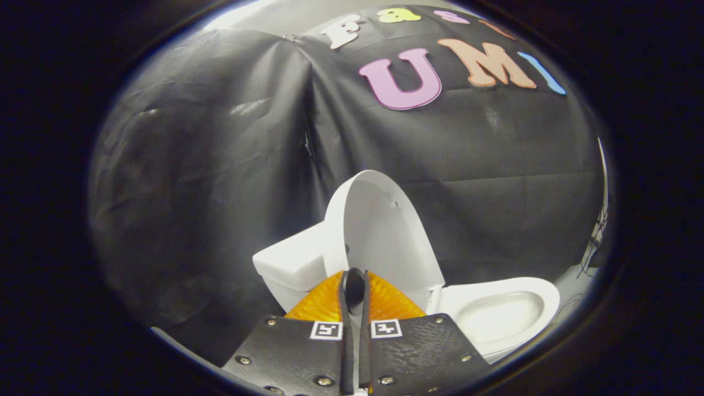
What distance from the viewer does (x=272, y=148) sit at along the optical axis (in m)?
0.481

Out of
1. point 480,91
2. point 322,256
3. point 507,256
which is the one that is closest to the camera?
point 322,256

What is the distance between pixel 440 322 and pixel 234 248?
48.8 centimetres

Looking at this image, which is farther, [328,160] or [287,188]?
[328,160]

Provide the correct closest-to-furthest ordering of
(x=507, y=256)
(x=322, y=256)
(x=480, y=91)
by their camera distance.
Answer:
(x=322, y=256), (x=480, y=91), (x=507, y=256)

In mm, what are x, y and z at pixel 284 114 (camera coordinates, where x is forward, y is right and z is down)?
(518, -254, -362)

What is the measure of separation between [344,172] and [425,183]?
1.016ft

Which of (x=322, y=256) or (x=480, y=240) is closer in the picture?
(x=322, y=256)

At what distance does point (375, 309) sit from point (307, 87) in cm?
87.6

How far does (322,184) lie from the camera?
2.192 feet

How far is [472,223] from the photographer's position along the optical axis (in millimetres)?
550

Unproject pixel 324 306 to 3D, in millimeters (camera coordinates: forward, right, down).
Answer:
(88, -19, 67)

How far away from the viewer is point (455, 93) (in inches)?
18.24

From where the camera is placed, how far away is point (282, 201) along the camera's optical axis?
503 mm

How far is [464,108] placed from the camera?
469 mm

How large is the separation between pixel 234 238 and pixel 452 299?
0.607 meters

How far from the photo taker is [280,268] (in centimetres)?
17.2

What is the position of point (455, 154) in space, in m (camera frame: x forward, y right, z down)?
(0.538, 0.343, -0.201)

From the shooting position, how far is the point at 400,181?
0.673 m

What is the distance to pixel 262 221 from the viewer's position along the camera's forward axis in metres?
0.445

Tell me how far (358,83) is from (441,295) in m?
0.972

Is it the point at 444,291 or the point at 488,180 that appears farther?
the point at 488,180

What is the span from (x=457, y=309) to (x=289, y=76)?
1.102 m
